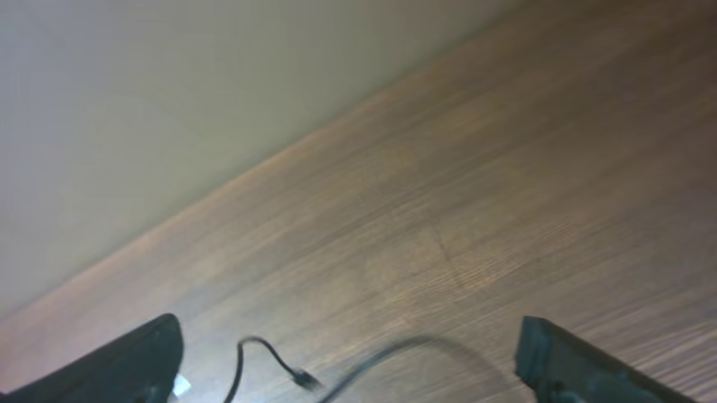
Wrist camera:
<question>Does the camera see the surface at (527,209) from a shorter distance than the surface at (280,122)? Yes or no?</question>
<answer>yes</answer>
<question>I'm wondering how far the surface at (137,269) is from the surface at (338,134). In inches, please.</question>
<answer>16.8 inches</answer>
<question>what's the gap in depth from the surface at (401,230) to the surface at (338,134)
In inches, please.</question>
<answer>5.9 inches</answer>
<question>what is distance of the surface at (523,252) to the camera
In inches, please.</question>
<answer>15.5 inches</answer>
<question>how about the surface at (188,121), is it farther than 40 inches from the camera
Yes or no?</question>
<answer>no</answer>
